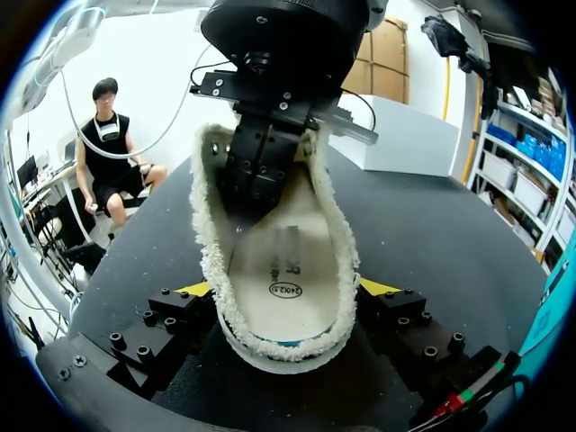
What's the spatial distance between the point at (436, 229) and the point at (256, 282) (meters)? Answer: 0.218 m
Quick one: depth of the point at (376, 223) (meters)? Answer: 0.192 m
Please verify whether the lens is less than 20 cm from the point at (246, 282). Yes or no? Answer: yes
